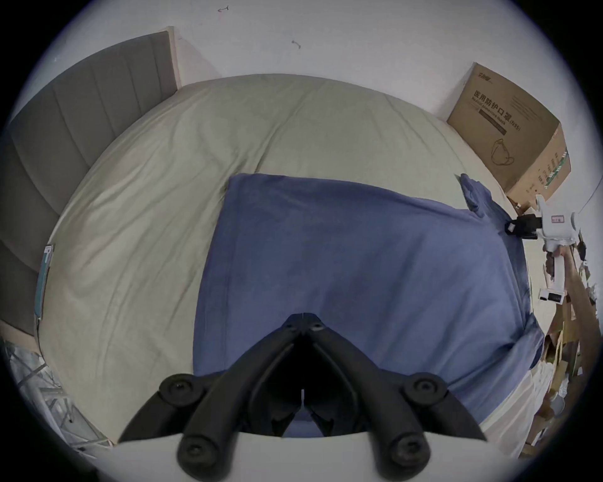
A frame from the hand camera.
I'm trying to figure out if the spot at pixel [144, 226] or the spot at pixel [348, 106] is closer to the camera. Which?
Looking at the spot at pixel [144, 226] and the spot at pixel [348, 106], the camera sits closer to the spot at pixel [144, 226].
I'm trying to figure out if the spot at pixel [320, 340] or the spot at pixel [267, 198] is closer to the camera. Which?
Looking at the spot at pixel [320, 340] and the spot at pixel [267, 198], the camera sits closer to the spot at pixel [320, 340].
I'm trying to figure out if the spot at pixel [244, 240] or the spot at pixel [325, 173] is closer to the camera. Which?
Looking at the spot at pixel [244, 240] and the spot at pixel [325, 173], the camera sits closer to the spot at pixel [244, 240].
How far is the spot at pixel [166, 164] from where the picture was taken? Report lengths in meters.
In camera coordinates, the spot at pixel [166, 164] has a depth of 0.225m.
